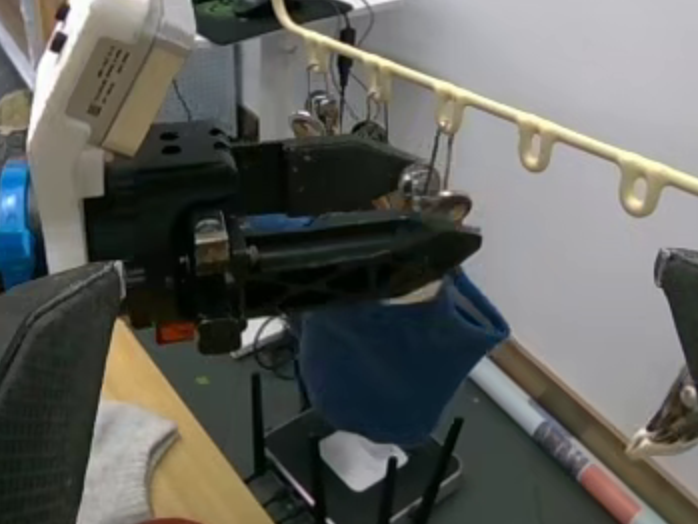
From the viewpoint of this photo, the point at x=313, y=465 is 112 cm away.
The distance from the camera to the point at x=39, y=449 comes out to 8 cm.
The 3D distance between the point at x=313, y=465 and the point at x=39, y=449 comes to 108 cm.
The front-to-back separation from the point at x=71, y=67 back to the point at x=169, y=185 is 3 cm.
